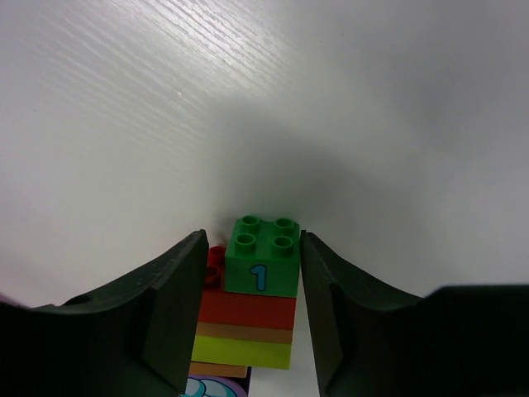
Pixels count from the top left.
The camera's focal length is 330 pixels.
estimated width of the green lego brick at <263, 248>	3.0 cm
